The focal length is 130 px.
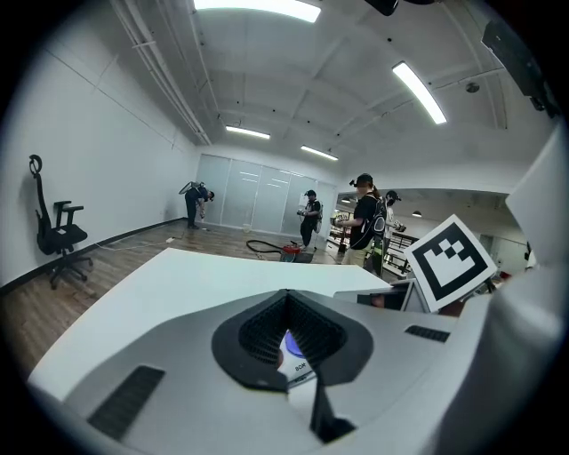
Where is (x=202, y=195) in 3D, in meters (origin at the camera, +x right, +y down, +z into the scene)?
(-2.107, -0.799, 3.084)

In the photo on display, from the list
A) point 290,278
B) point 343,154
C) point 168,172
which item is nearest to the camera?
point 290,278

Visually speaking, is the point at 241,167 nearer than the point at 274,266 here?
No

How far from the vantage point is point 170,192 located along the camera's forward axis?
9.368 ft

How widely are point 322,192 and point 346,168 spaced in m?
1.422

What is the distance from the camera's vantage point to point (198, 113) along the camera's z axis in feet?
8.839

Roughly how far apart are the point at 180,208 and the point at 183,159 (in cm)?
147.0

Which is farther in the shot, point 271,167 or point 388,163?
point 271,167

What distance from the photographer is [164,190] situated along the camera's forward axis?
2.587m

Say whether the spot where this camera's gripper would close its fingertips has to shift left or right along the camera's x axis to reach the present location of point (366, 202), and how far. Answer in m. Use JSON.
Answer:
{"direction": "right", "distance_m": 0.841}

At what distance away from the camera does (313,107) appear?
2731 mm

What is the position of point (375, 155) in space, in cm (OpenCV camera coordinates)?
(282.4, -221.5, 342.0)

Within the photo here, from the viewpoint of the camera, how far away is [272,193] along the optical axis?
4.534m

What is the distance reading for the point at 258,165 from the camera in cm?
430.4

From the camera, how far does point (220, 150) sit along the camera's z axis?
393.4 centimetres

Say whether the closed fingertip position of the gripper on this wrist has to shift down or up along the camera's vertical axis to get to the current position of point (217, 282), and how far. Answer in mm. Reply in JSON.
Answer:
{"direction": "down", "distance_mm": 101}

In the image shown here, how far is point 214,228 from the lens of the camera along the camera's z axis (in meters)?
3.752

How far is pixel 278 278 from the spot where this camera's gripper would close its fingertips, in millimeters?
342

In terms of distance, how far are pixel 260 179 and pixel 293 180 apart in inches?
47.06

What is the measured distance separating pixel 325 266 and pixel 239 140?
16.239 ft

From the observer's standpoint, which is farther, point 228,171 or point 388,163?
point 228,171

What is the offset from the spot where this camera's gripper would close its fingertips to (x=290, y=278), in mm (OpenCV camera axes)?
(11, 127, 333)

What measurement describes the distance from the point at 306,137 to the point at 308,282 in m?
4.837

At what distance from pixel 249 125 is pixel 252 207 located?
2756 millimetres

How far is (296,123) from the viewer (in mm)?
3338

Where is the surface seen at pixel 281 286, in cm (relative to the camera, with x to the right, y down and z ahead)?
(-1.0, 18.3, 38.5)

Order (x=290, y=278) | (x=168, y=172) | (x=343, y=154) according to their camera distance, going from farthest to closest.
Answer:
1. (x=343, y=154)
2. (x=168, y=172)
3. (x=290, y=278)
